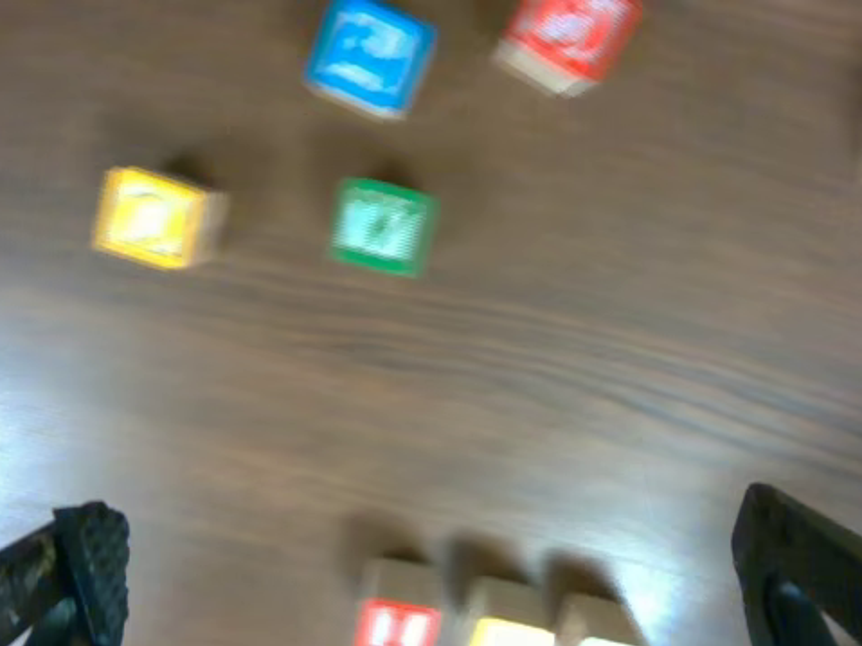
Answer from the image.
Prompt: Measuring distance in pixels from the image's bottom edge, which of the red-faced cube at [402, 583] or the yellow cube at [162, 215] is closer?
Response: the red-faced cube

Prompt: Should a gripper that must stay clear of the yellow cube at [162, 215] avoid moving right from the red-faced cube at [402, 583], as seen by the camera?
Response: no

